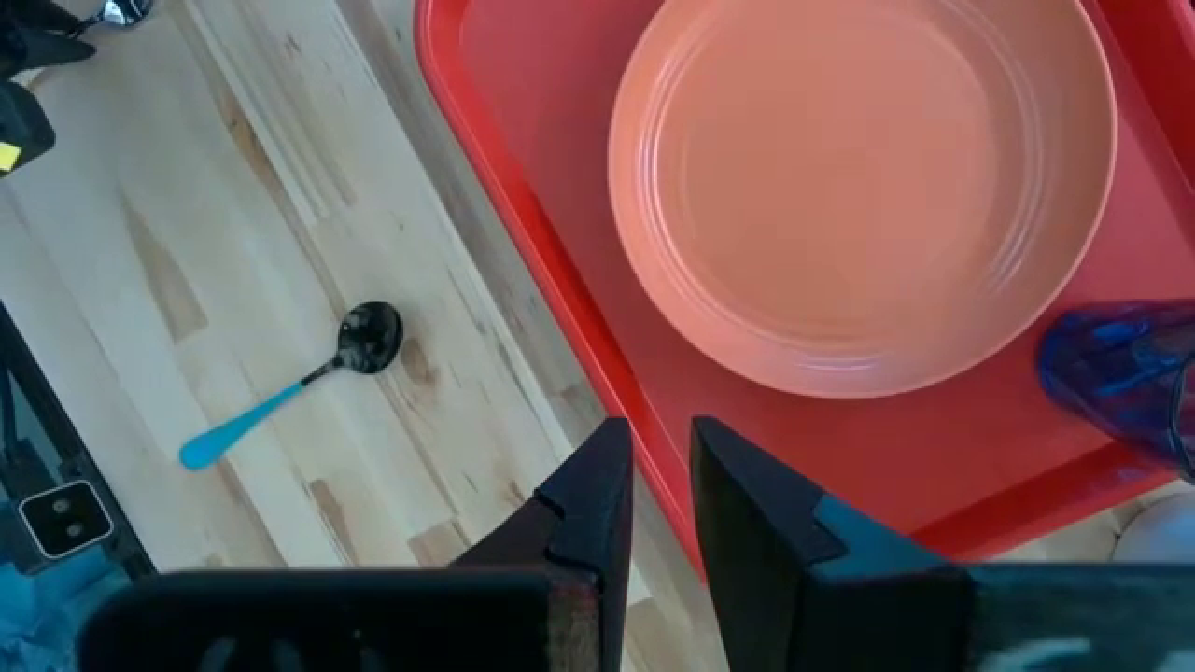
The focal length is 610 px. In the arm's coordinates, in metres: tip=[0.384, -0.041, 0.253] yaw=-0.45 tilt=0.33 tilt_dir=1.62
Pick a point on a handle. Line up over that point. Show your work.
Handle: at (206, 448)
Where the gripper would land: (696, 342)
Offset right in the picture ≈ -0.334 m
Offset up in the picture ≈ -0.080 m
Picture right, in the arm's axes = (cos(yaw), sin(yaw)) = (cos(-0.45), sin(-0.45)) = (0.900, -0.435)
Picture up, in the arm's axes = (-sin(yaw), cos(yaw)) = (0.435, 0.900)
Move = offset right × picture right + offset up × picture up = -0.334 × (0.900, -0.435) + (-0.080) × (0.435, 0.900) = (-0.335, 0.073) m
New position = tip + move = (0.384, -0.041) + (-0.335, 0.073) = (0.049, 0.032) m
Distance to move = √((-0.335)² + 0.073²) = 0.343 m
Lined up already (within 0.02 m)? 0.343 ≥ 0.02, so no
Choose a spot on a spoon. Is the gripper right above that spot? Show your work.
Spoon: at (370, 327)
Where the gripper would land: (696, 342)
Offset right in the picture ≈ -0.197 m
Offset up in the picture ≈ 0.006 m
Picture right, in the arm's axes = (cos(yaw), sin(yaw)) = (cos(-0.45), sin(-0.45)) = (0.900, -0.435)
Picture up, in the arm's axes = (-sin(yaw), cos(yaw)) = (0.435, 0.900)
Move = offset right × picture right + offset up × picture up = -0.197 × (0.900, -0.435) + 0.006 × (0.435, 0.900) = (-0.175, 0.091) m
New position = tip + move = (0.384, -0.041) + (-0.175, 0.091) = (0.209, 0.050) m
Distance to move = √((-0.175)² + 0.091²) = 0.197 m
Lined up (within 0.02 m)? 0.197 ≥ 0.02, so no
